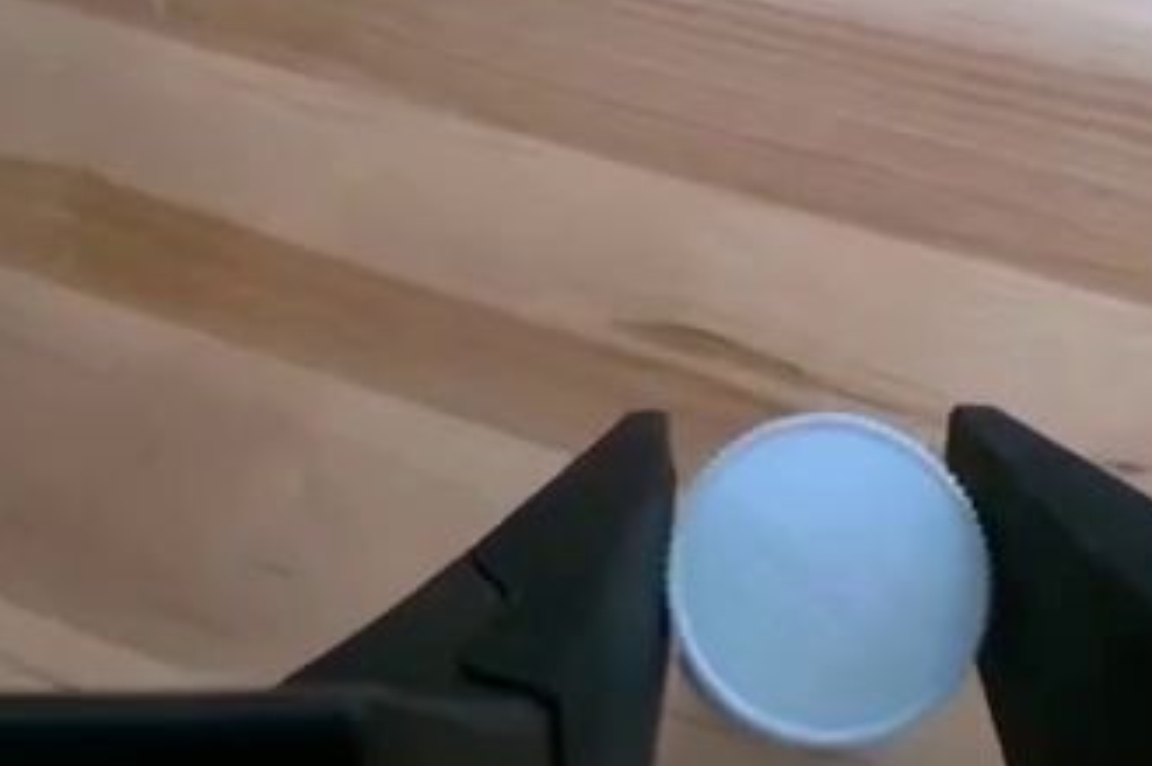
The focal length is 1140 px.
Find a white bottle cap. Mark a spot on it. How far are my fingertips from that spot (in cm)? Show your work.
Where the fingertips would meet: at (830, 450), depth ≈ 10.9 cm
White bottle cap: at (828, 575), depth ≈ 8.9 cm
Forward = object depth - fingertip depth = 8.9 - 10.9 = -2.0 cm
Right of the fingertips ≈ -0.2 cm
Down from the fingertips ≈ 0.7 cm
Straight-line distance = √(forward² + right² + down²) = √((-2.0)² + (-0.2)² + 0.7²) = 2.1 cm
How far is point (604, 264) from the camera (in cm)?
16.8
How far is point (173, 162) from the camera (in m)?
0.179
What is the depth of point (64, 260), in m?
0.175
